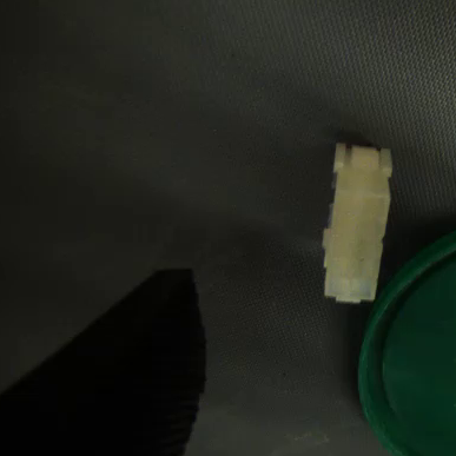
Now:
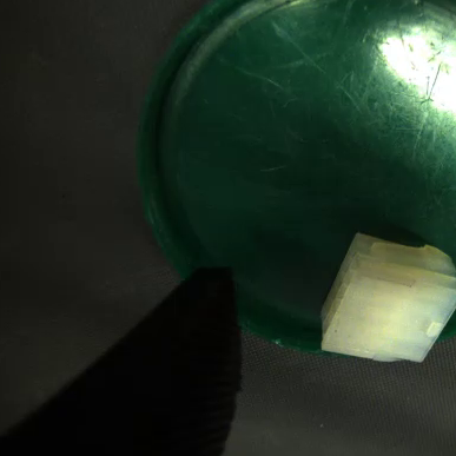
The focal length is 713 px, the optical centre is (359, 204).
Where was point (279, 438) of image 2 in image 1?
out of view
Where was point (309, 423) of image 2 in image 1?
out of view
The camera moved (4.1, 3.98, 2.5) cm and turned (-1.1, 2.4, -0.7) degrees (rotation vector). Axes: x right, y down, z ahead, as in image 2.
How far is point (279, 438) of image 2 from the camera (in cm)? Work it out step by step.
In image 1: out of view, so can't triangulate
Depth by eye ≈ 17.7 cm
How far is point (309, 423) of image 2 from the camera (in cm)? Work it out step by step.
In image 1: out of view, so can't triangulate
Depth by eye ≈ 17.6 cm
